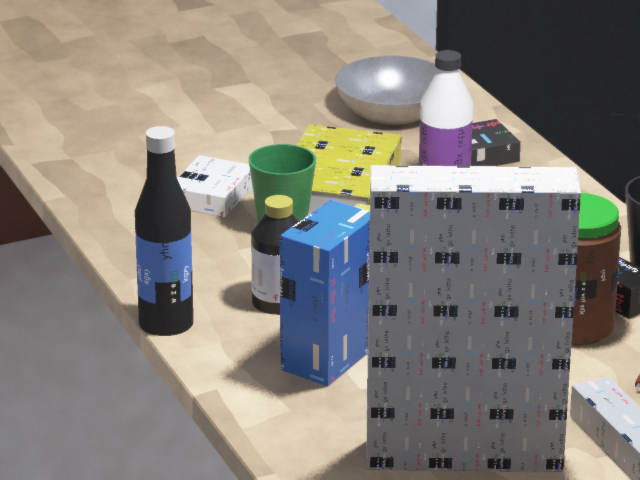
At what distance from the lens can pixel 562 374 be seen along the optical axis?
229.5 cm

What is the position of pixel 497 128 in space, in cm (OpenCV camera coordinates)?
(22.2, -13.9, 296.5)

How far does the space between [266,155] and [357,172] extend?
128mm

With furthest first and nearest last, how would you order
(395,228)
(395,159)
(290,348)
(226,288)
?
(395,159) > (226,288) > (290,348) > (395,228)

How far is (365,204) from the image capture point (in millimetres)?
2798

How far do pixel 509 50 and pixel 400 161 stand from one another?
103.2 cm

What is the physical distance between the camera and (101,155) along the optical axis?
9.709 feet

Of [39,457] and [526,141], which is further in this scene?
[39,457]

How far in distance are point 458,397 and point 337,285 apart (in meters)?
0.208

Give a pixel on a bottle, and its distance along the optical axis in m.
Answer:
(163, 242), 2.521 m

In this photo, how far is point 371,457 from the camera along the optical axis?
7.691 ft

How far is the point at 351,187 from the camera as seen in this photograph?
9.224ft

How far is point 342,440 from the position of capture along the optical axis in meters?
2.398

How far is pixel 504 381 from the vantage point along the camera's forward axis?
2.300 meters

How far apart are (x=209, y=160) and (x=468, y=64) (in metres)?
1.108

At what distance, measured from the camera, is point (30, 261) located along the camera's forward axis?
3.999 meters

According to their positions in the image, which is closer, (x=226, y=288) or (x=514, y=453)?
(x=514, y=453)

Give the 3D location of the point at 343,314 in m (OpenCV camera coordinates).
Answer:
(0.024, 0.078, 2.473)
